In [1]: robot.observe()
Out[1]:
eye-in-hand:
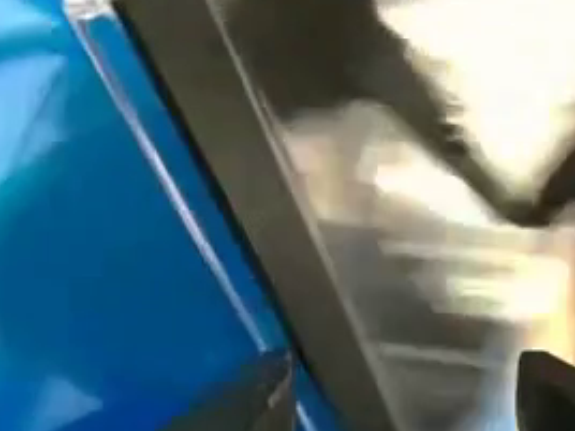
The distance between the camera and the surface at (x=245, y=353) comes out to 16.7 centimetres.
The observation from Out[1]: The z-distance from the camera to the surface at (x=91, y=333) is 14.7 centimetres.
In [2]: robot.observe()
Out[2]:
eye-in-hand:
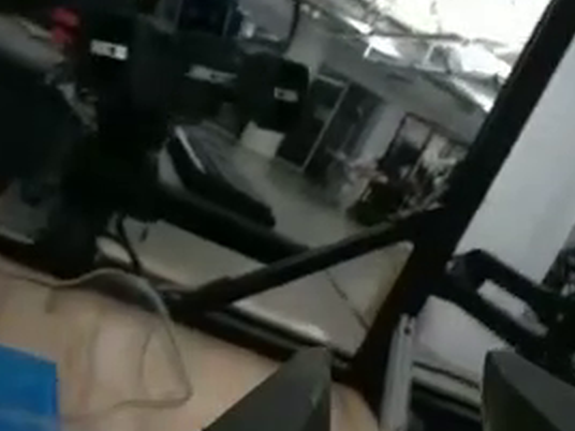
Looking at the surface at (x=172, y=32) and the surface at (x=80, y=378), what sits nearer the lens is the surface at (x=80, y=378).
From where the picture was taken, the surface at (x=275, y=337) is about 65.6 centimetres away.
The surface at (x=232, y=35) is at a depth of 55.5 centimetres.
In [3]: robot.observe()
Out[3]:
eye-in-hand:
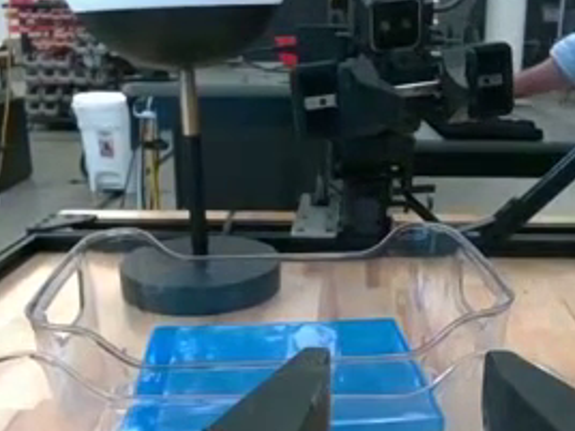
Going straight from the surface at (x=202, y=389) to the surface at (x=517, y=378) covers 30.2 centimetres.
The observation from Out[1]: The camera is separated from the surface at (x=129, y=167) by 16.5 centimetres.
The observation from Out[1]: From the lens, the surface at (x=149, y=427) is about 14.8 centimetres away.
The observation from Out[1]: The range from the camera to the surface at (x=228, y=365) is 16.3 centimetres.
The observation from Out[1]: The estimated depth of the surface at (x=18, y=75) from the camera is 15.9 centimetres.
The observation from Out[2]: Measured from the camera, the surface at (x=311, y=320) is 74.9 centimetres away.
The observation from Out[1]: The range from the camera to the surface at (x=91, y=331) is 14.7 centimetres.
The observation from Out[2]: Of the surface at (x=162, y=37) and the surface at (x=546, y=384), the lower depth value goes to the surface at (x=546, y=384).
